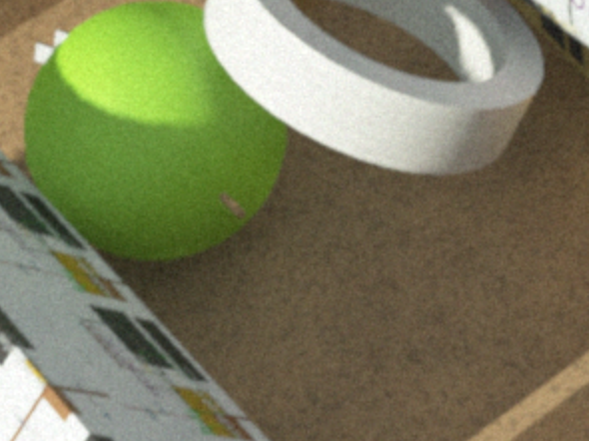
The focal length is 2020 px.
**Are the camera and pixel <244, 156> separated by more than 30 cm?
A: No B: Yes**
B

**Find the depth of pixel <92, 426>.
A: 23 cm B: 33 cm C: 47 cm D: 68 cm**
C

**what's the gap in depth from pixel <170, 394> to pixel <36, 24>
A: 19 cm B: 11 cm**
A

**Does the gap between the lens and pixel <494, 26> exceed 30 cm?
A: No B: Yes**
B

